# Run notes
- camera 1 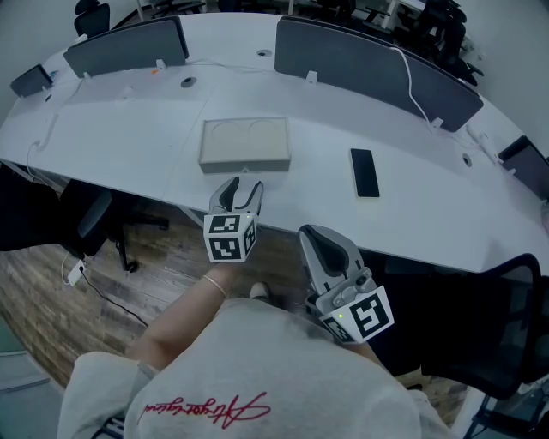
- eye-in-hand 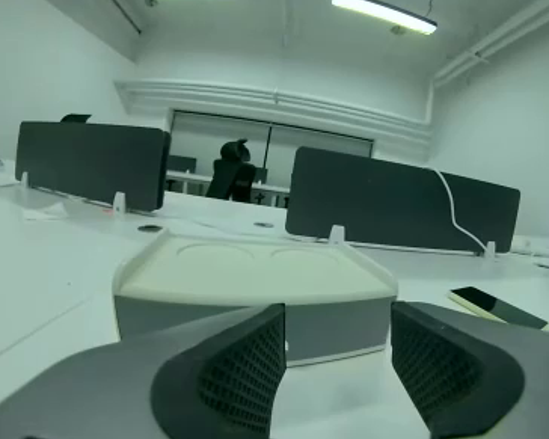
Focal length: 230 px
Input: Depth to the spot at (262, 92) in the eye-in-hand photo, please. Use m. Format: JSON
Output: {"result_m": 2.94}
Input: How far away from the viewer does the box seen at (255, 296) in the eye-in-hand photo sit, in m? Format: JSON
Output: {"result_m": 0.18}
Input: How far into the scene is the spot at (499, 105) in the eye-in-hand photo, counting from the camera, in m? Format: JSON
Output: {"result_m": 1.58}
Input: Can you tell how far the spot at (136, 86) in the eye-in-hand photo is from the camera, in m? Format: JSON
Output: {"result_m": 3.17}
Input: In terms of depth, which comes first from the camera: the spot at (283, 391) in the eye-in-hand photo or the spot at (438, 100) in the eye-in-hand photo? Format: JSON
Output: {"result": "spot at (283, 391) in the eye-in-hand photo"}
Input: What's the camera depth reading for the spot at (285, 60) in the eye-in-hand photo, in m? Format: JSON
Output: {"result_m": 3.01}
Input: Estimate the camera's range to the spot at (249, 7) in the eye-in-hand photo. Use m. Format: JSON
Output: {"result_m": 2.50}
